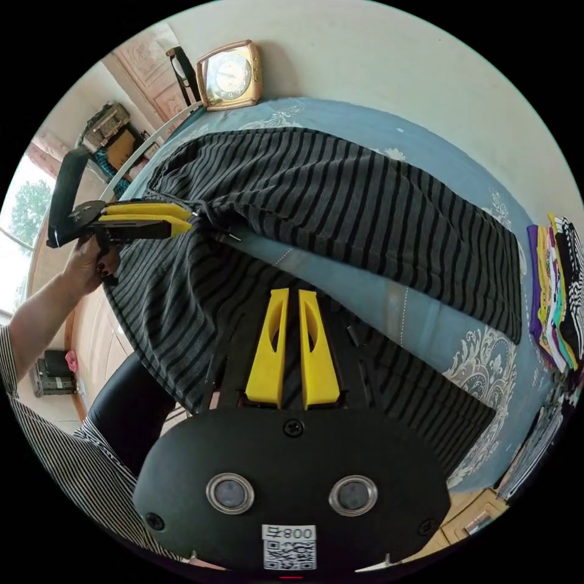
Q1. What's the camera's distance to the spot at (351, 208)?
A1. Approx. 0.280 m.

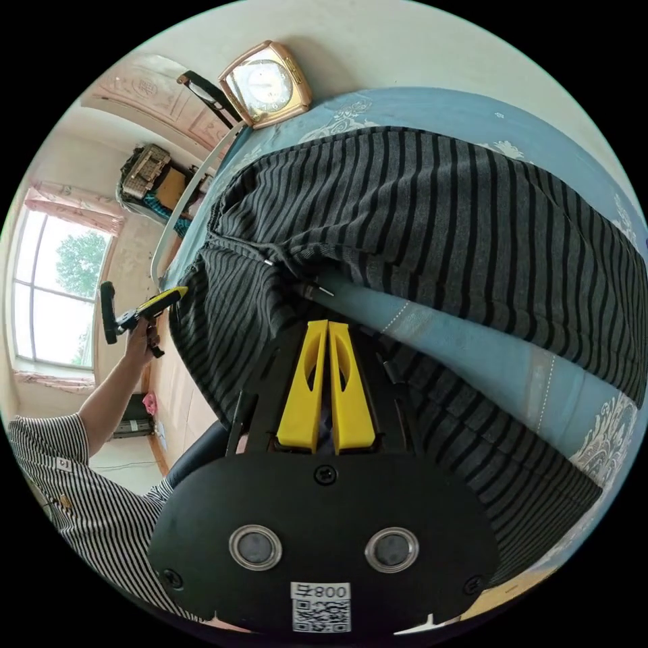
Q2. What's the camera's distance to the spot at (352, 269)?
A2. Approx. 0.224 m.

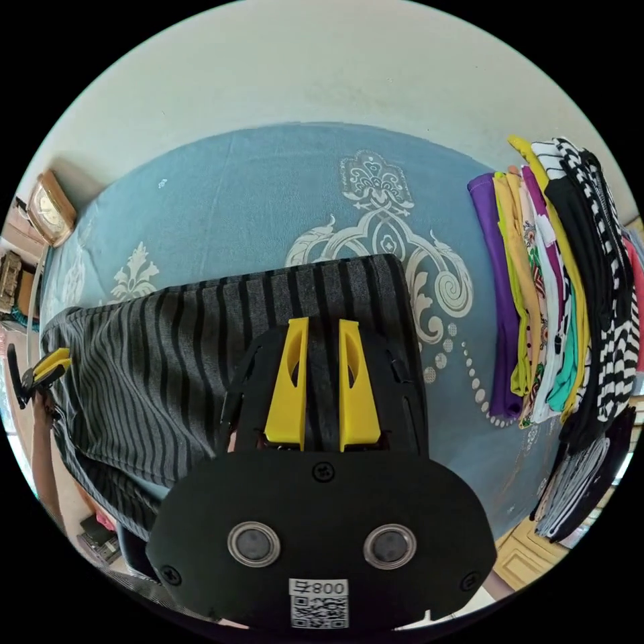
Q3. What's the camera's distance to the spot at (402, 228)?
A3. Approx. 0.226 m.

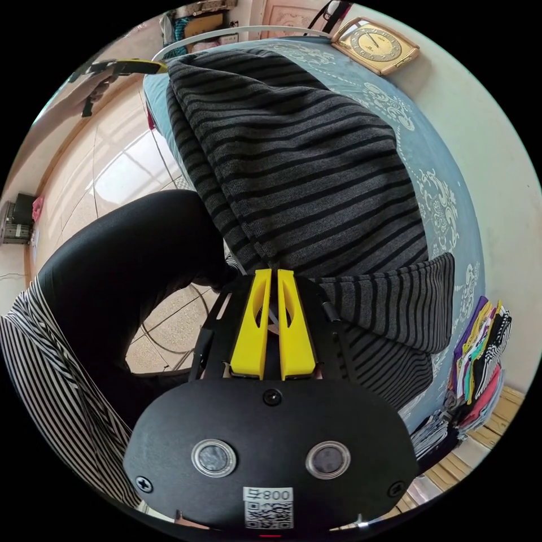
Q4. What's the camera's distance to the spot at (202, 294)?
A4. Approx. 0.796 m.

